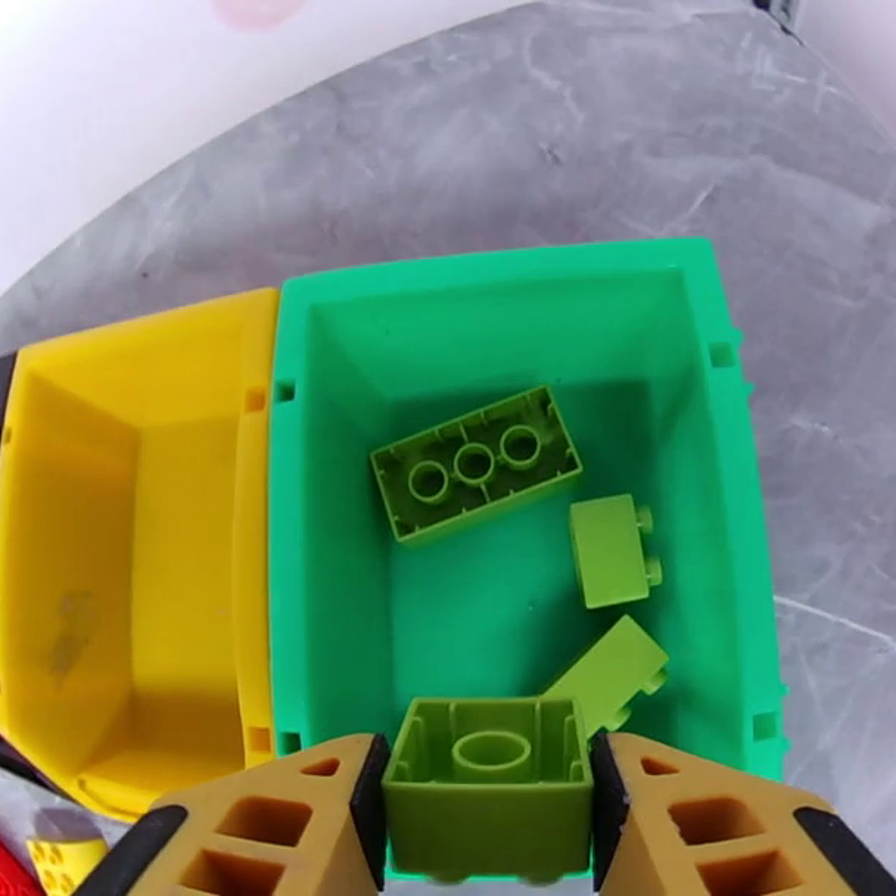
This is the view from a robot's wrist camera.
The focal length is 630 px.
**Question:** If a laser pointer held at the green brick seen at (625,660) put its dot on the lime green lego seen at (450,823), in which direction across the image was it shining, right or left?
[1] right
[2] left
**Answer:** 2

**Question:** If the column index for the green brick seen at (625,660) were accidentally copied from the lime green lego seen at (450,823), would it be too large or too small, with columns numbered left to right?
[1] too large
[2] too small
**Answer:** 2

**Question:** If the camera may only move in a straight line, which of the lime green lego seen at (450,823) or the green brick seen at (625,660) is the longer trip to bump?
[1] the green brick
[2] the lime green lego
**Answer:** 1

**Question:** Is the claim 'the lime green lego seen at (450,823) is nearer the camera than the green brick seen at (625,660)' false?
[1] yes
[2] no
**Answer:** 2

